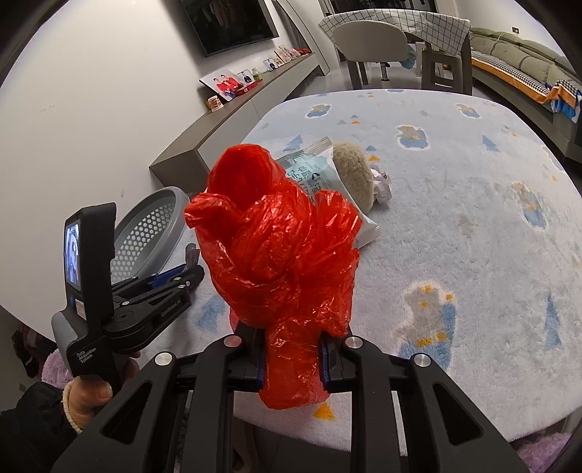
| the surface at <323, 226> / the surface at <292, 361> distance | 55 millimeters |
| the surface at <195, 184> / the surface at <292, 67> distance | 1478 millimeters |
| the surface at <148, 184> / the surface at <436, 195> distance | 1051 millimeters |
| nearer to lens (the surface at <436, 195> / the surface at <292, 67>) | the surface at <436, 195> |
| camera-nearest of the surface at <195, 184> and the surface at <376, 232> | the surface at <376, 232> |
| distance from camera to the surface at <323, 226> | 84 millimeters |
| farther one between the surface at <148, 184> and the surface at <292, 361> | the surface at <148, 184> |
